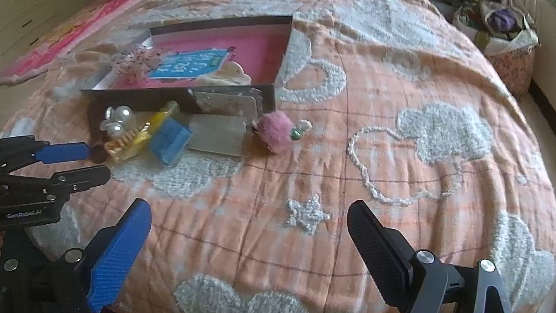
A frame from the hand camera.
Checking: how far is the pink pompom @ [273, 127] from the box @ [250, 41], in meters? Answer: Just about 0.242 meters.
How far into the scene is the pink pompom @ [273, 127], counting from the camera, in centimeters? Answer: It's about 23.2 centimeters away.
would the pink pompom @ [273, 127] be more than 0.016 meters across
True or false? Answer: True.
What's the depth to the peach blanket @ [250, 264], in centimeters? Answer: Its depth is about 18.1 centimeters.
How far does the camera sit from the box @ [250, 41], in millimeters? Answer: Approximately 419 millimeters.
